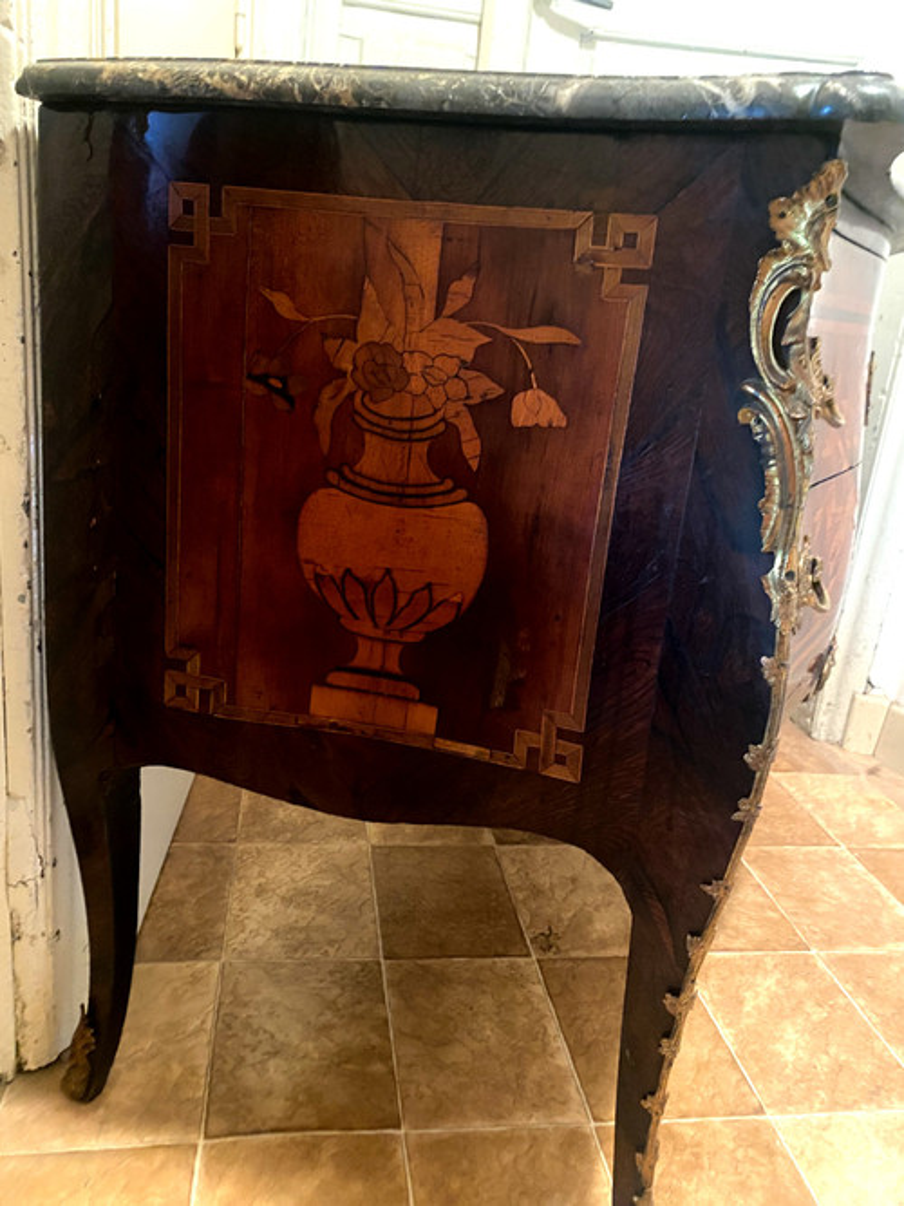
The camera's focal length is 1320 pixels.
From where the picture was taken, the curved wooden leg @ 107,913 is about 108.8 centimetres away.
The direct distance between the ceramic floor tile @ 478,1045 and the curved wooden leg @ 107,913 works out to 38.9 centimetres.
At its longest, the curved wooden leg @ 107,913 measures roughly 27.1 centimetres.
Seen from the camera, the ceramic floor tile @ 478,1045 lies at a depth of 125.8 centimetres.
